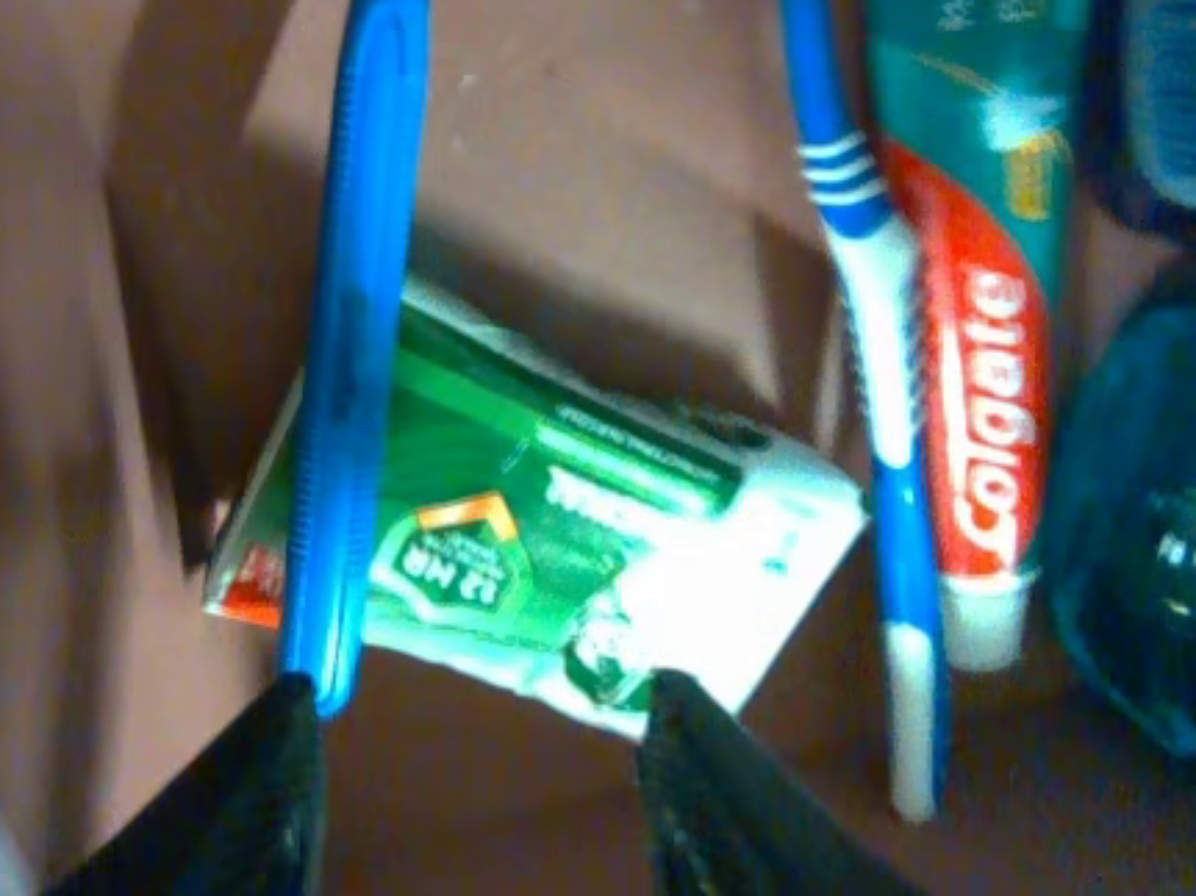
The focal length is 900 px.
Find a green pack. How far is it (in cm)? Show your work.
Pixel: (614, 536)
Edges: (516, 692), (637, 403)
Apparent span = √((637 − 516)² + (692 − 403)²) = 313 px
Actual span ≈ 4.7 cm
Distance from the camera = focal length × actual span / apparent span = 900 × 4.7 / 313 = 13.5 cm
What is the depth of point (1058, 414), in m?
0.163
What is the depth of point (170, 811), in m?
0.065
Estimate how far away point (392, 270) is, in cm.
10.9
